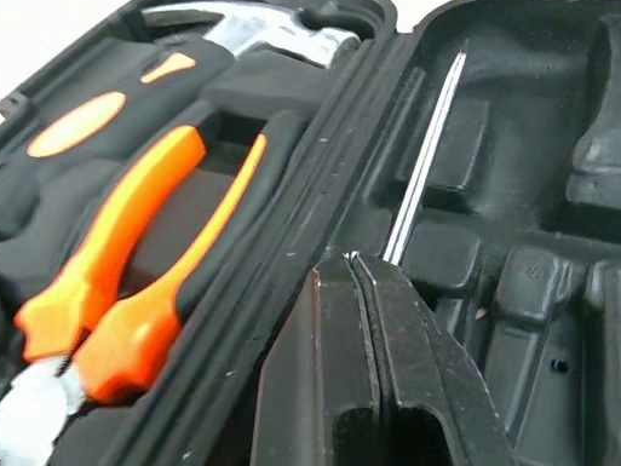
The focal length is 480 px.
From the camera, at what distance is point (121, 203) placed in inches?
5.22

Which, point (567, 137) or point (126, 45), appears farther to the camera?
point (126, 45)

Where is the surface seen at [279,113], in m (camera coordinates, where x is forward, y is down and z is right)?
(0.152, -0.038, -0.010)

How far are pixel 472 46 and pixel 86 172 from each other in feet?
0.449

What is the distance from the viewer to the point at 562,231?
0.406 ft

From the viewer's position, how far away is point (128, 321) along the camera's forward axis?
11.0cm

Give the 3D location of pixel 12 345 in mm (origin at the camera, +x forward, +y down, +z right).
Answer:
(122, 29, -78)

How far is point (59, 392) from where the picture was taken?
10.5 cm

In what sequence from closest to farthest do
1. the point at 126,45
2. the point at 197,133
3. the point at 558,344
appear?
the point at 558,344 → the point at 197,133 → the point at 126,45

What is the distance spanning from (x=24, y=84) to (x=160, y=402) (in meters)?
0.145

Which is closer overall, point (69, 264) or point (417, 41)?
point (69, 264)

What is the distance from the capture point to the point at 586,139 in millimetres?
128

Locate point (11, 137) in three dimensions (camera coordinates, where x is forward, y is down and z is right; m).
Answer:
(0.167, -0.034, -0.105)

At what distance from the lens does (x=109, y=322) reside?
11.1 cm

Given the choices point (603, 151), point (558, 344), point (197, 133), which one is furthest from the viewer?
point (197, 133)

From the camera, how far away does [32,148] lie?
0.522 ft

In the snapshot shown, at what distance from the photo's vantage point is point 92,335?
11.1 centimetres

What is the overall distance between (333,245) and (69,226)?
0.076 m

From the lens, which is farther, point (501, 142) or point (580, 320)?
point (501, 142)

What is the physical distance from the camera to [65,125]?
0.160m

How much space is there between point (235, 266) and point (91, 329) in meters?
0.040

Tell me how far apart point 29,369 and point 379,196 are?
98 millimetres

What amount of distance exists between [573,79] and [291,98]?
9.4 centimetres
